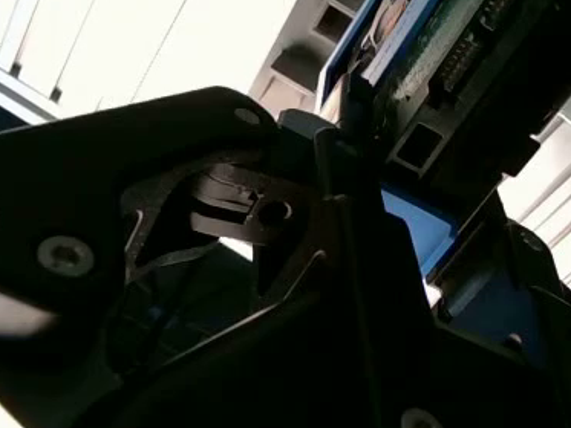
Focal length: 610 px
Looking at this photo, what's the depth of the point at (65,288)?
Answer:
~7.1 cm
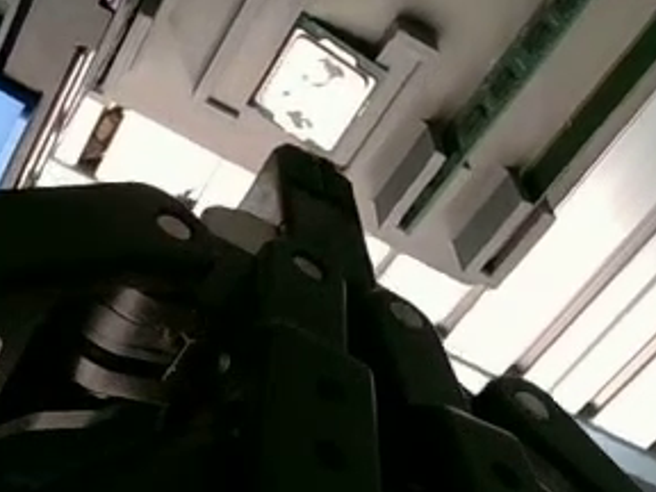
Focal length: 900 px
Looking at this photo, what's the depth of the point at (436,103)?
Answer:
~32.6 cm
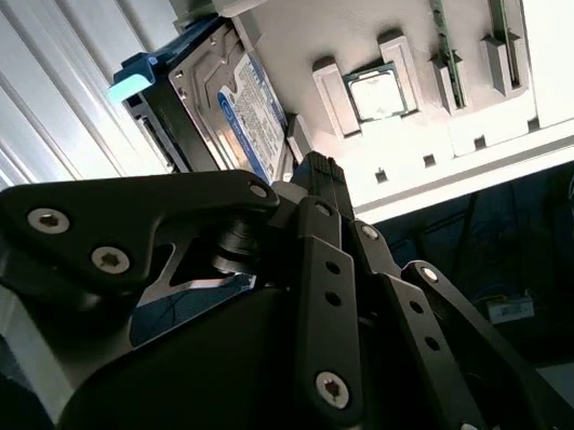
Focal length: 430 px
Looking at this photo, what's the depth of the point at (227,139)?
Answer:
~19.2 cm
